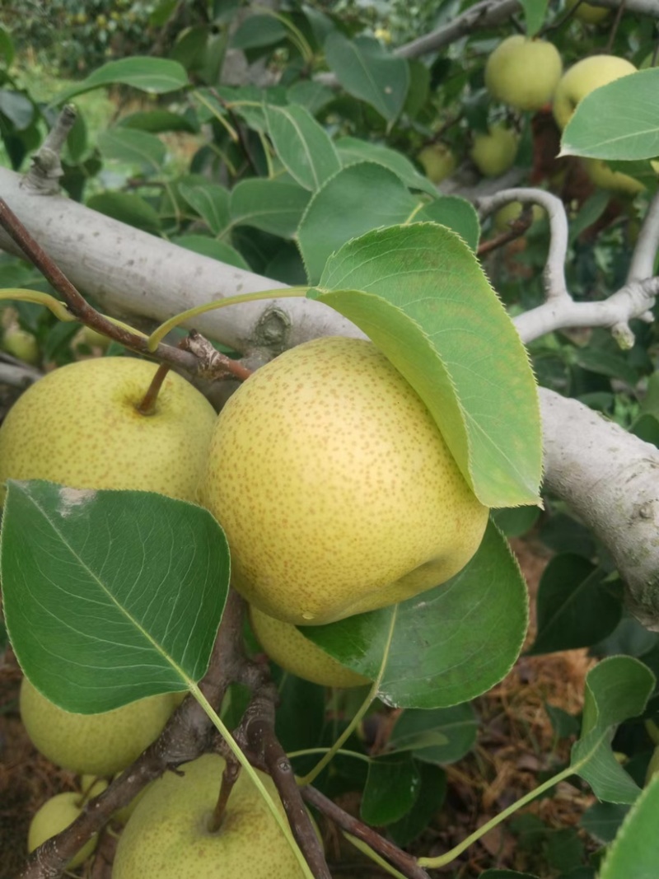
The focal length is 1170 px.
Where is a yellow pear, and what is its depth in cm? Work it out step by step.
Location: (338, 485)
Opposite edges: (272, 362), (395, 601)
Span in pixels = √((395 − 272)² + (601 − 362)²) = 269 px
Physical span ≈ 7.7 cm
Distance = focal length × physical span / span in pixels = 1170 × 7.7 / 269 = 33.5 cm
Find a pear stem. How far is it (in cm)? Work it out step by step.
Location: (224, 792)
Opposite edges: (212, 832), (235, 758)
Span in pixels = √((235 − 212)² + (832 − 758)²) = 77 px
Physical span ≈ 2.6 cm
Distance = focal length × physical span / span in pixels = 1170 × 2.6 / 77 = 39.5 cm
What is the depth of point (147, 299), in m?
0.457
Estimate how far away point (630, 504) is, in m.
0.357
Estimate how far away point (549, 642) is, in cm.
55.4
